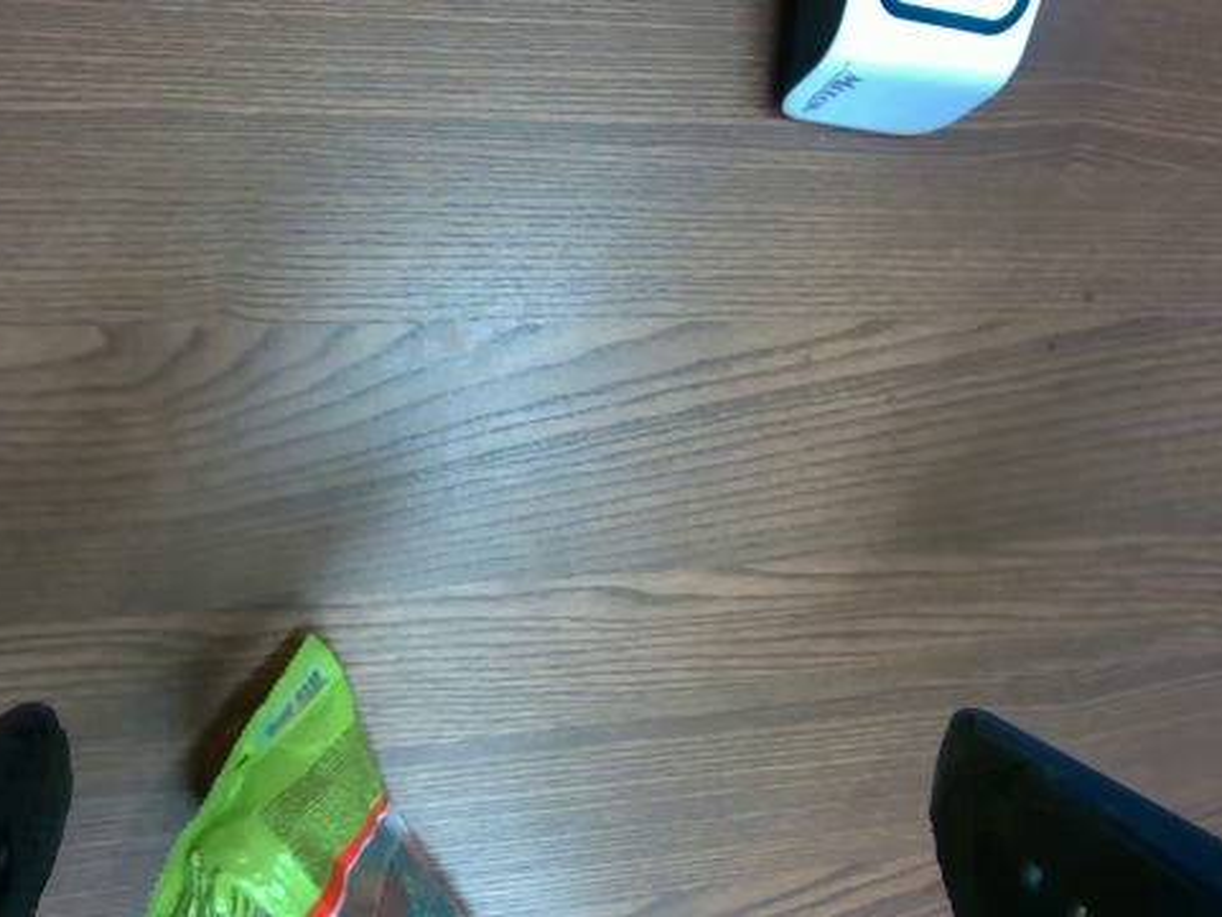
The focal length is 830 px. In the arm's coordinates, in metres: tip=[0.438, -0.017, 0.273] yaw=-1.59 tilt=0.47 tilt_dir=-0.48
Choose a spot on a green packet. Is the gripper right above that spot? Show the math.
Green packet: at (350, 864)
Going straight down, the gripper lands at: (354, 511)
Gap right in the picture ≈ -0.004 m
Gap up in the picture ≈ -0.138 m
Picture right, in the arm's axes = (cos(yaw), sin(yaw)) = (cos(-1.59), sin(-1.59)) = (-0.019, -1.000)
Picture up, in the arm's axes = (-sin(yaw), cos(yaw)) = (1.000, -0.019)
Move = gap right · picture right + gap up · picture up = -0.004 · (-0.019, -1.000) + (-0.138) · (1.000, -0.019) = (-0.138, 0.007) m
Goal = tip + move = (0.438, -0.017) + (-0.138, 0.007) = (0.300, -0.010) m
Distance to move = √((-0.138)² + 0.007²) = 0.138 m
Lined up (within 0.02 m)? 0.138 ≥ 0.02, so no
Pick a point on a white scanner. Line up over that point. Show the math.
White scanner: at (899, 62)
Going straight down, the gripper lands at: (354, 511)
Gap right in the picture ≈ 0.223 m
Gap up in the picture ≈ 0.192 m
Picture right, in the arm's axes = (cos(yaw), sin(yaw)) = (cos(-1.59), sin(-1.59)) = (-0.019, -1.000)
Picture up, in the arm's axes = (-sin(yaw), cos(yaw)) = (1.000, -0.019)
Move = gap right · picture right + gap up · picture up = 0.223 · (-0.019, -1.000) + 0.192 · (1.000, -0.019) = (0.188, -0.227) m
Goal = tip + move = (0.438, -0.017) + (0.188, -0.227) = (0.626, -0.244) m
Distance to move = √(0.188² + (-0.227)²) = 0.295 m
Lined up before moving (within 0.02 m)? 0.295 ≥ 0.02, so no
